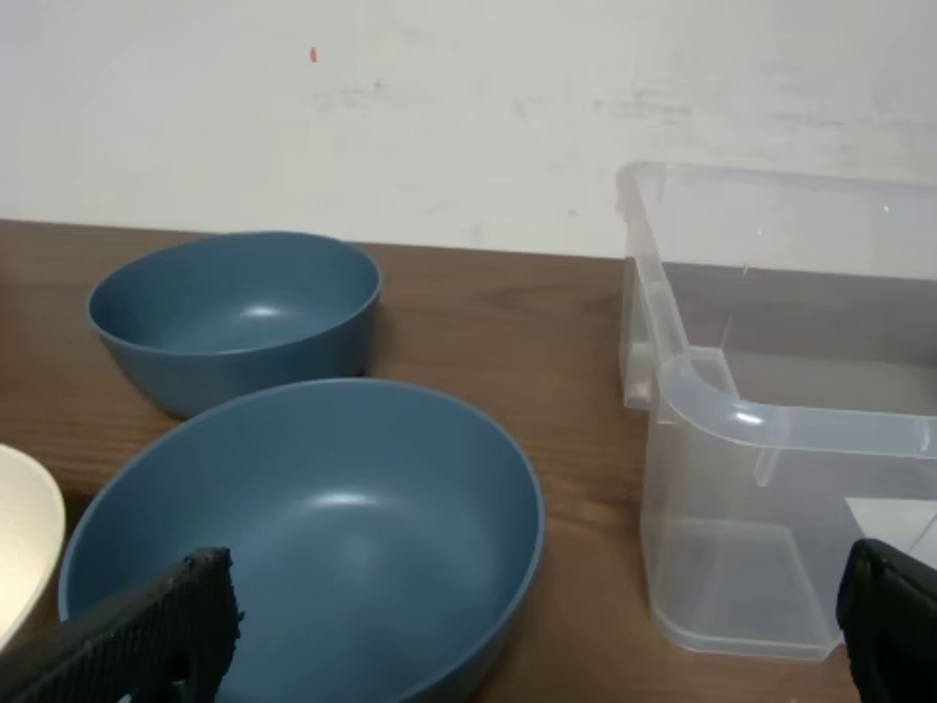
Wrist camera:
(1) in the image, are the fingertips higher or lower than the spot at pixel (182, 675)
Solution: Higher
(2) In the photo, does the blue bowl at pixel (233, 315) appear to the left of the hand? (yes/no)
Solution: Yes
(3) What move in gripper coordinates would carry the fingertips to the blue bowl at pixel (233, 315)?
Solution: 215 mm to the left, 107 mm down, 356 mm forward
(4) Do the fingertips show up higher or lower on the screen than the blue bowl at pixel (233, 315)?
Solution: Lower
